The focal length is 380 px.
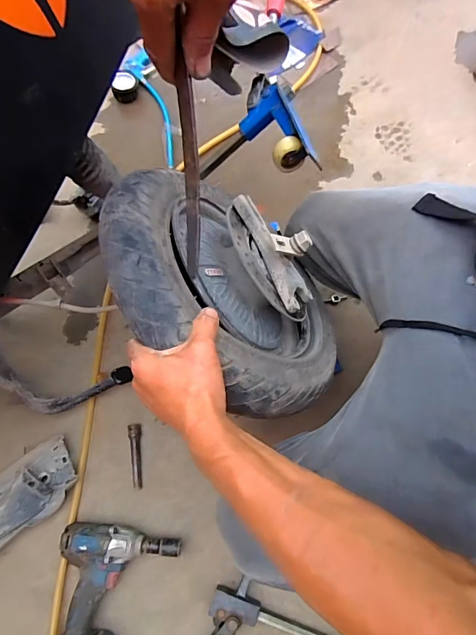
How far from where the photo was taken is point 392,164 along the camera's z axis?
3.161ft

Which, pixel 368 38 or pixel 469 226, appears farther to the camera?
pixel 368 38

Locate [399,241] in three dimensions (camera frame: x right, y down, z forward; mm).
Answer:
(221, -97, 531)

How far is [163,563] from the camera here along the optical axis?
0.627m

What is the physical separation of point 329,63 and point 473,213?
0.826 meters

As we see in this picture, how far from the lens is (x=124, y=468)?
70.4 centimetres

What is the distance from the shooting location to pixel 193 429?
0.321m

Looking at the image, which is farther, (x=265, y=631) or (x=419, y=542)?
(x=265, y=631)

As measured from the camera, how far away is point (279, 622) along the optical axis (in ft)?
1.889

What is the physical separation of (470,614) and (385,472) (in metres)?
0.183

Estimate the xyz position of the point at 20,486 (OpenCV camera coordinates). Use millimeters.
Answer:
(-411, 326, 693)

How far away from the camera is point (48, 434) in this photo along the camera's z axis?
2.430 feet

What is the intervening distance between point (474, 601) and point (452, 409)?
23.0cm

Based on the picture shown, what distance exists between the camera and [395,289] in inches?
20.04

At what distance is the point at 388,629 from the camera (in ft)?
0.658

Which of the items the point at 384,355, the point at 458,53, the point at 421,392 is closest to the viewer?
the point at 421,392

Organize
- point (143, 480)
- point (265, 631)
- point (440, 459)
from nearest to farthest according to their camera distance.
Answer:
point (440, 459) → point (265, 631) → point (143, 480)

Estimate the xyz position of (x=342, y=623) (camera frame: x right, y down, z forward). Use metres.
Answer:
(0.066, 0.194, 0.217)

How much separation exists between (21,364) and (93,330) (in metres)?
0.172

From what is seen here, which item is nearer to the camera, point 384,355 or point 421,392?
point 421,392

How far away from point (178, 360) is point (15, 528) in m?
0.588

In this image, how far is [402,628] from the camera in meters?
0.197

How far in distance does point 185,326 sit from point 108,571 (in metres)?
0.500
